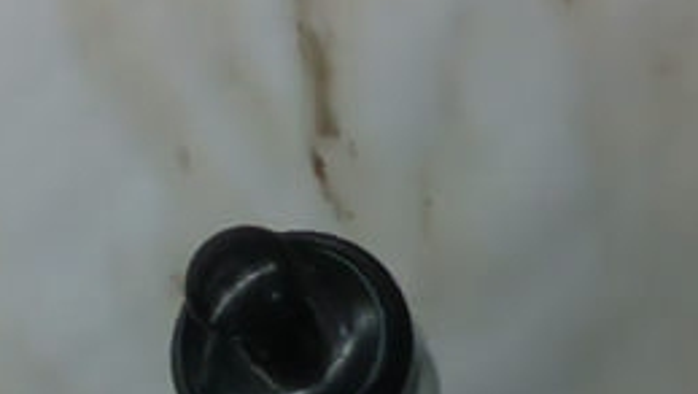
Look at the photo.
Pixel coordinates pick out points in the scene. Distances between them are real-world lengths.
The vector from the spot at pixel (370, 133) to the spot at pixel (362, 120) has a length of 5 mm.
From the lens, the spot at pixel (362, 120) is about 419 mm away.
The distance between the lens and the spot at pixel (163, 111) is 409 mm.
